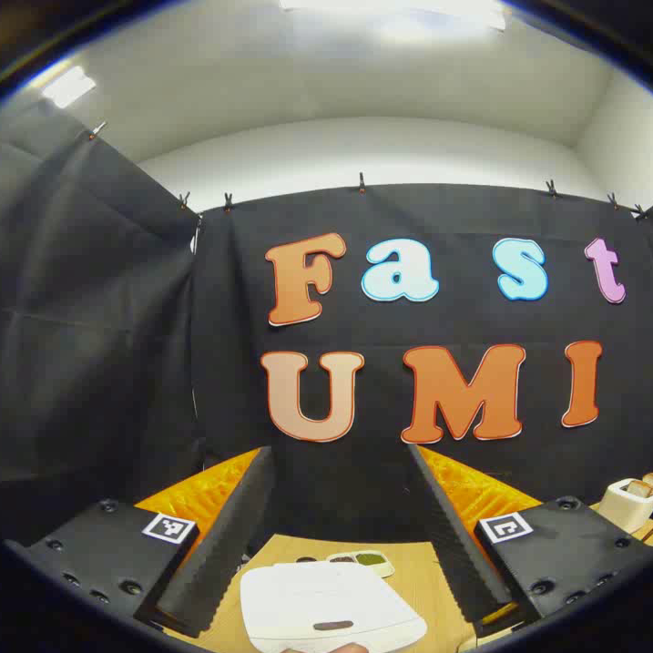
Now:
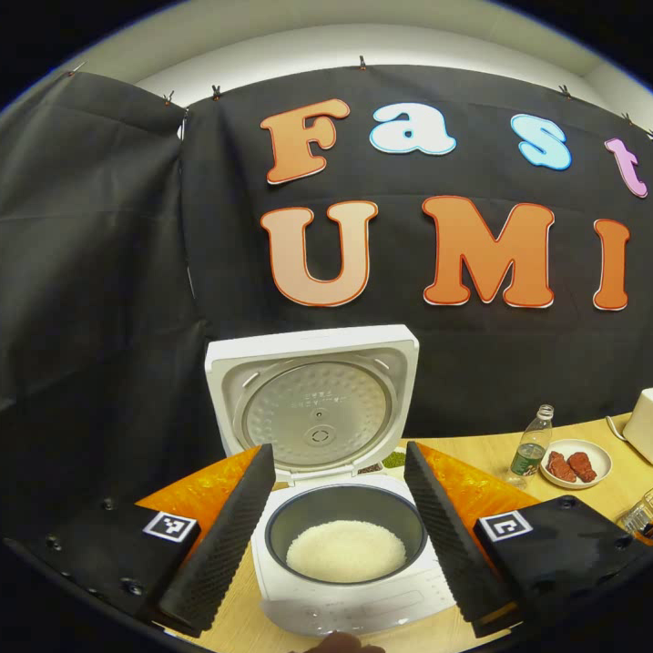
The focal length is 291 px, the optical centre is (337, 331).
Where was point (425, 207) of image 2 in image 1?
[406, 358]
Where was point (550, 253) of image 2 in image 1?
[520, 389]
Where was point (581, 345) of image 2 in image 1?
[551, 463]
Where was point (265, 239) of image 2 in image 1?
[264, 377]
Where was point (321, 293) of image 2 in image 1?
[311, 430]
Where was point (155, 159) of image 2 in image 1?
[169, 276]
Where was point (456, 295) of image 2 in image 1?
[430, 435]
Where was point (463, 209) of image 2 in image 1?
[439, 360]
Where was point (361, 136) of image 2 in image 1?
[354, 280]
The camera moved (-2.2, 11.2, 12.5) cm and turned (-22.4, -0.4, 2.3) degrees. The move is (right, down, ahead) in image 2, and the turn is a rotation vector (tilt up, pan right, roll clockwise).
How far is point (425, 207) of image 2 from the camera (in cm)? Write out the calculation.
In image 1: (406, 358)
Lens distortion: too large to triangulate
Estimated depth ~ 63.0 cm
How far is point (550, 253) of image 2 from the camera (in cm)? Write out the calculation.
In image 1: (520, 389)
Lens distortion: too large to triangulate
Estimated depth ~ 58.0 cm
